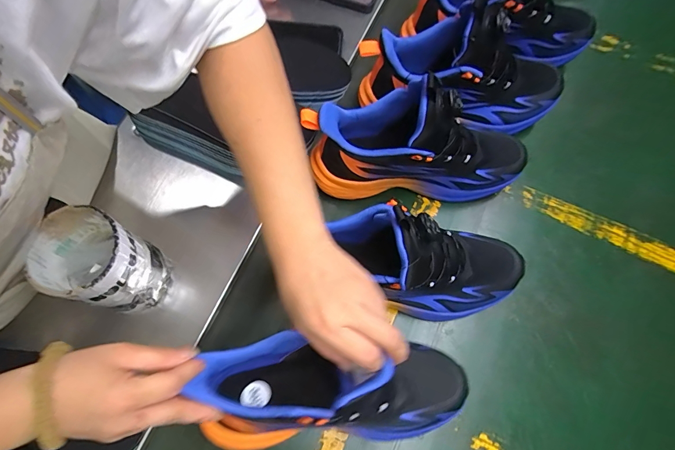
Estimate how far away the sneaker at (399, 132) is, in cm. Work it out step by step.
Opposite edges: (319, 189), (518, 139)
Physical size across the view ≈ 23.5 cm
Size in pixels = √((518 - 319)² + (189 - 139)²) = 205 px
Focal length ≈ 370 px
Depth = focal length × physical size / size in pixels = 370 × 23.5 / 205 = 42.4 cm
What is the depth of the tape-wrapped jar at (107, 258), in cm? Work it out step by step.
Opposite edges: (30, 244), (171, 274)
Physical size across the view ≈ 14.4 cm
Size in pixels = √((171 - 30)² + (274 - 244)²) = 144 px
Depth = focal length × physical size / size in pixels = 370 × 14.4 / 144 = 37.0 cm
